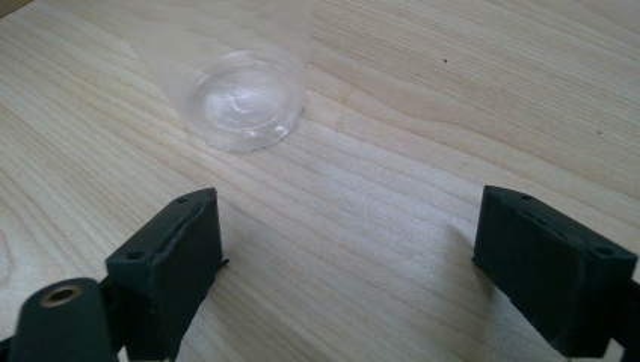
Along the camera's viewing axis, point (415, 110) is 5.1 in out.
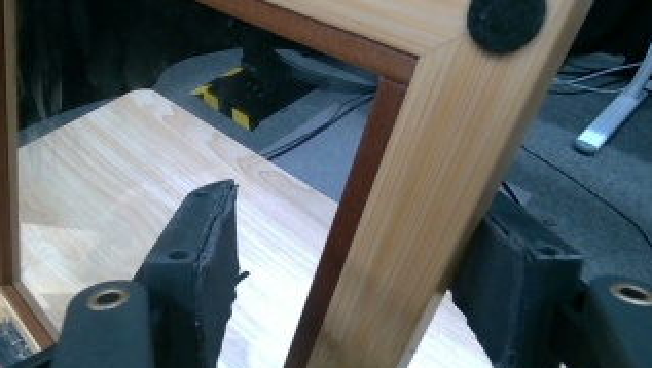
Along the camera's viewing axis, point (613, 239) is 47.4 in out.
